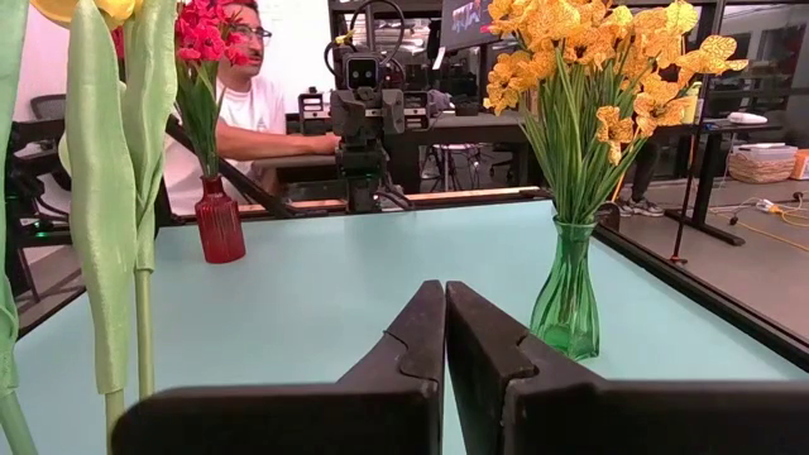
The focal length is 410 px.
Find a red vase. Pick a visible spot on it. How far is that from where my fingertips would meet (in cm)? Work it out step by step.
Where the fingertips would meet: at (451, 297), depth ≈ 10.9 cm
Red vase: at (218, 220), depth ≈ 57.6 cm
Forward = object depth − fingertip depth = 57.6 − 10.9 = 46.7 cm
Right of the fingertips ≈ -28.3 cm
Down from the fingertips ≈ -2.8 cm
Distance = √(forward² + right² + down²) = √(46.7² + (-28.3)² + (-2.8)²) = 54.7 cm
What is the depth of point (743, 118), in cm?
275.4
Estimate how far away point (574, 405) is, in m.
0.041
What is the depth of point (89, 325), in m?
0.451
